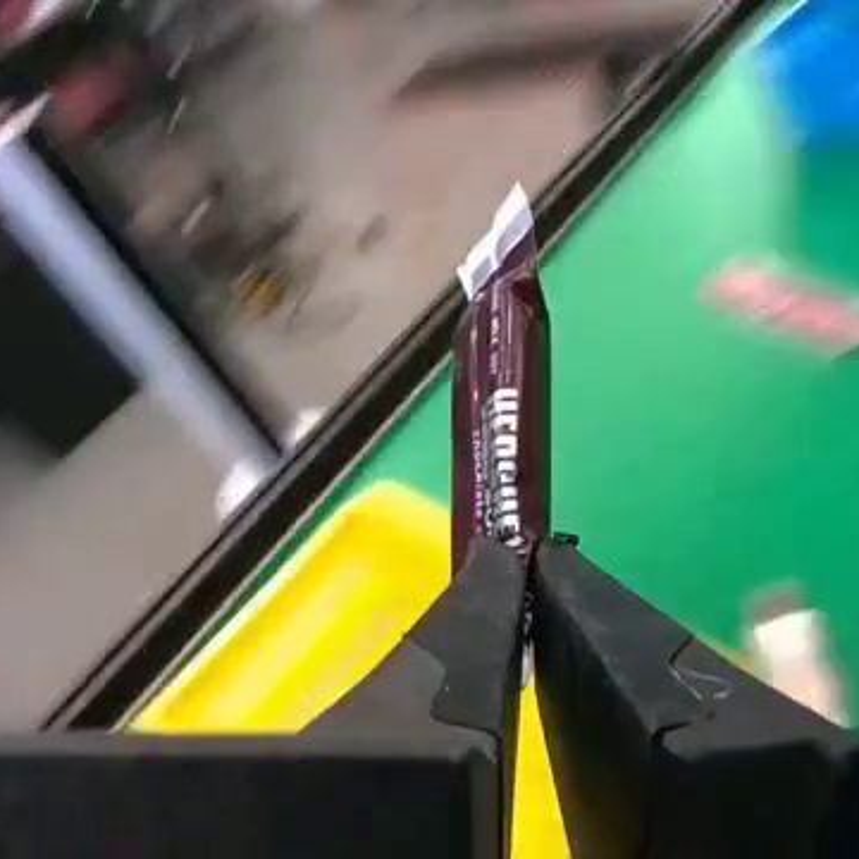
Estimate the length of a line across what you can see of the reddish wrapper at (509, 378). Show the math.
Real size ≈ 1.5 cm
Opposite edges: (457, 377), (550, 379)
Size in pixels = √((550 − 457)² + (379 − 377)²) = 93 px
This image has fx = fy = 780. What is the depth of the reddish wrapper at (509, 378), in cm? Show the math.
Distance = focal length × real size / size in pixels = 780 × 1.5 / 93 = 12.6 cm
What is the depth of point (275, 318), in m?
2.604
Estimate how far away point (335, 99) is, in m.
4.120
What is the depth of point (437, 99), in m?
3.504
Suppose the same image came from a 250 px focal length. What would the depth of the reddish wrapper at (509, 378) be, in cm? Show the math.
Distance = focal length × real size / size in pixels = 250 × 1.5 / 93 = 4.0 cm
